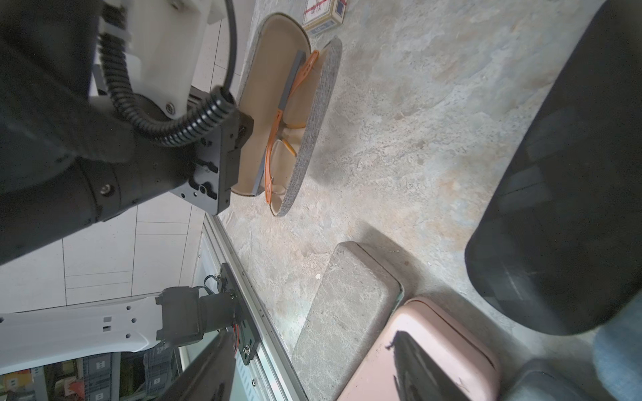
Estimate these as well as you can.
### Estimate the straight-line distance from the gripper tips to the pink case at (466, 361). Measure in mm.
105 mm.

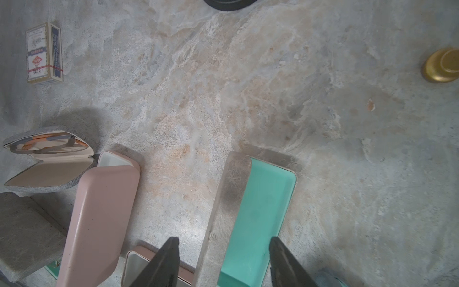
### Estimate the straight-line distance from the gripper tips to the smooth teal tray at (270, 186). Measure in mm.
106 mm.

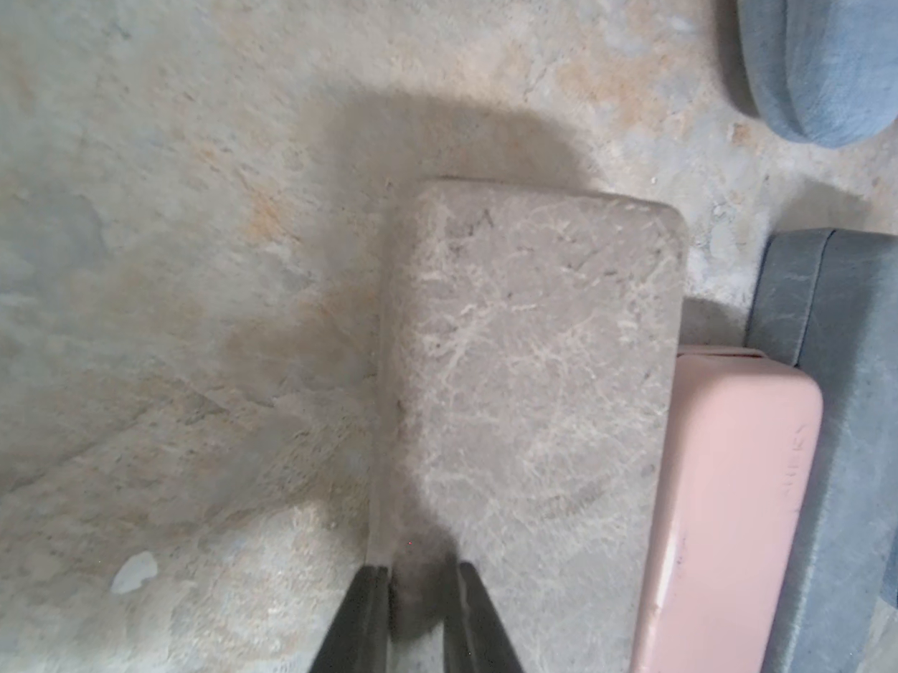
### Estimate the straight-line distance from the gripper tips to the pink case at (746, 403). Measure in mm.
92 mm.

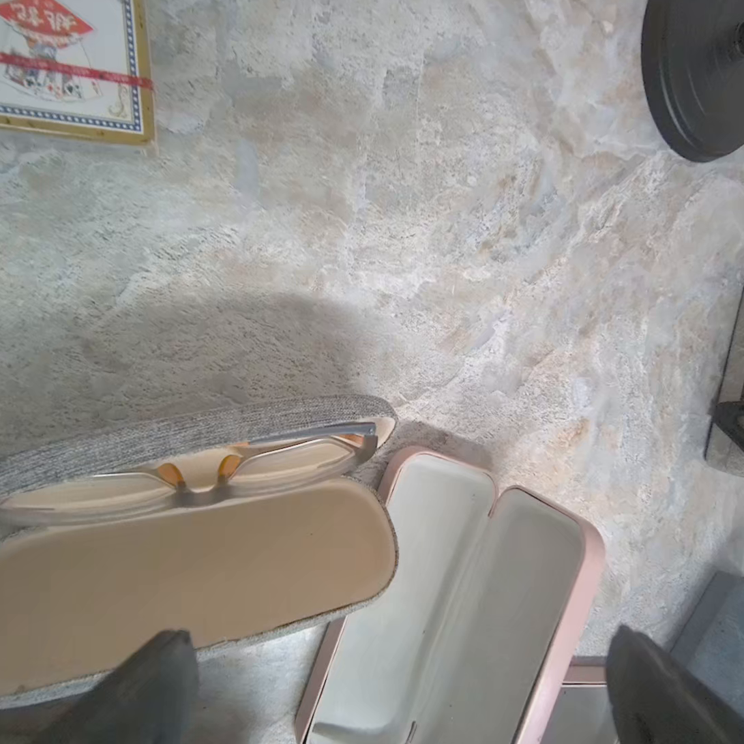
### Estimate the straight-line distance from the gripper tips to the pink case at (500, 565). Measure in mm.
158 mm.

